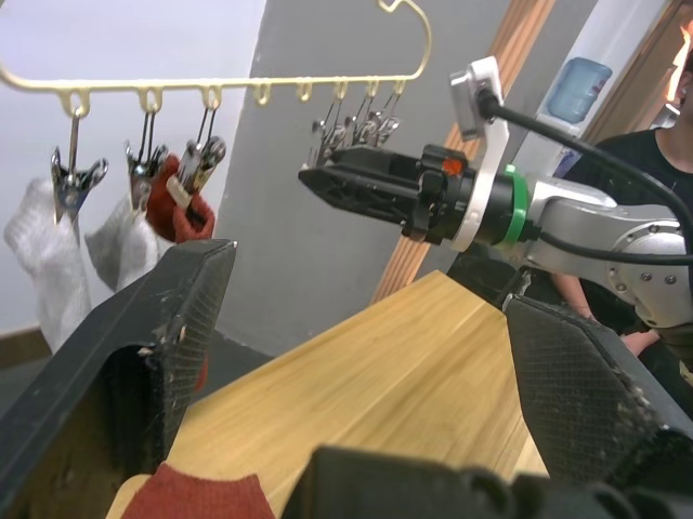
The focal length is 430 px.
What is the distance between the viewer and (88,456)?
0.06 m

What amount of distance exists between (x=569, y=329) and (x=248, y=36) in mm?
1086

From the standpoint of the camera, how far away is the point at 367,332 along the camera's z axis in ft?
1.75

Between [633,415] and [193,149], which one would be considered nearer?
[633,415]

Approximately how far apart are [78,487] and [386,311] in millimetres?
539

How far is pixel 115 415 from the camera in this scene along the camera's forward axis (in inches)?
2.45

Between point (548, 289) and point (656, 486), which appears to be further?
point (548, 289)

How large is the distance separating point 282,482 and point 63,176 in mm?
265

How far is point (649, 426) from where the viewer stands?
0.06 meters

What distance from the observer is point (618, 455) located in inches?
2.57

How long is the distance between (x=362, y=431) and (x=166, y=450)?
0.35 metres

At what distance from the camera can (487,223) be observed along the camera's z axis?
273 mm

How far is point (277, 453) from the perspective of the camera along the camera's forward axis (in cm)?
35.2

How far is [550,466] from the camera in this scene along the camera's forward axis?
0.08 meters

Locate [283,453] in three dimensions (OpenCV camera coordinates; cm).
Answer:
(-4.9, 16.0, 35.3)

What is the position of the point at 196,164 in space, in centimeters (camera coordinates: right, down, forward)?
(-7.5, -5.0, 22.0)

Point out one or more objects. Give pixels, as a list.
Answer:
- person (639, 162)

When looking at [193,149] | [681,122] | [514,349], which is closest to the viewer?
[514,349]
